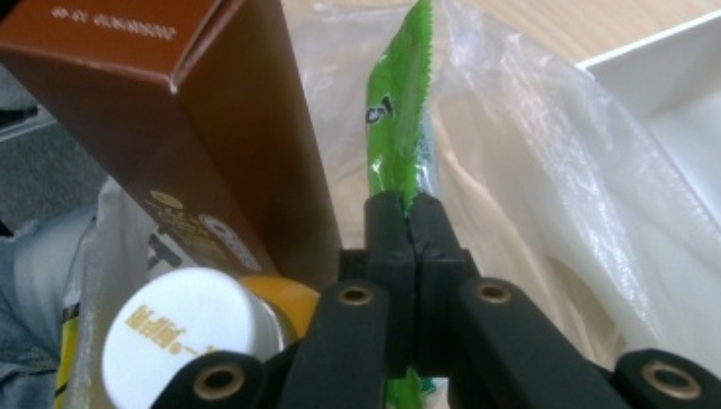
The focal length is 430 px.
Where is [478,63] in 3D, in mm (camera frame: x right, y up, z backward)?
(55, 65, -197)

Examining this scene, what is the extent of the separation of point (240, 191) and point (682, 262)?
0.448ft

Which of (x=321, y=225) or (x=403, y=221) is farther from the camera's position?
(x=321, y=225)

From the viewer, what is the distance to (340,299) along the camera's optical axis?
0.070m

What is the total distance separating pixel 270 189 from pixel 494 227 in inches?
6.72

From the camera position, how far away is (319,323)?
0.209 ft

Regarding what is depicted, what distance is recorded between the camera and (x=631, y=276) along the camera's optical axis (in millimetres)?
143

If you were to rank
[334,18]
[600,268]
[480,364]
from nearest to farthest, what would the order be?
[480,364]
[600,268]
[334,18]

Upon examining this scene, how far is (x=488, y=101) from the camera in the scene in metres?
0.186

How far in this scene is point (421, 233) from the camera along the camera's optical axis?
88 millimetres

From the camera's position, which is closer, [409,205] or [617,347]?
[409,205]

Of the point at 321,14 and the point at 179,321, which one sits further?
the point at 321,14

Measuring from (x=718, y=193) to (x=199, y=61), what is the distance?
313 millimetres

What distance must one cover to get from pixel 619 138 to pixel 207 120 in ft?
0.473

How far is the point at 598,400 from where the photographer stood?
0.050 m

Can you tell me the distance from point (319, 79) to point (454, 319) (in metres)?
0.199

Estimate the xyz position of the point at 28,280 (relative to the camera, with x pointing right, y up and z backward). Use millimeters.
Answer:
(-273, -62, -349)

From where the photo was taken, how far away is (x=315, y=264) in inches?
7.78

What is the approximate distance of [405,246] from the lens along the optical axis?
84 mm

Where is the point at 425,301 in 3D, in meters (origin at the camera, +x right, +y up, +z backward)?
(0.012, -0.018, -0.080)

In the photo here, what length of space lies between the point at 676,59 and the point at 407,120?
0.226 m

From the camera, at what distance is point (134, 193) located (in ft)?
0.477

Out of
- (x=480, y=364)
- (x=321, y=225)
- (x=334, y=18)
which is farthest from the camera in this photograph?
(x=334, y=18)
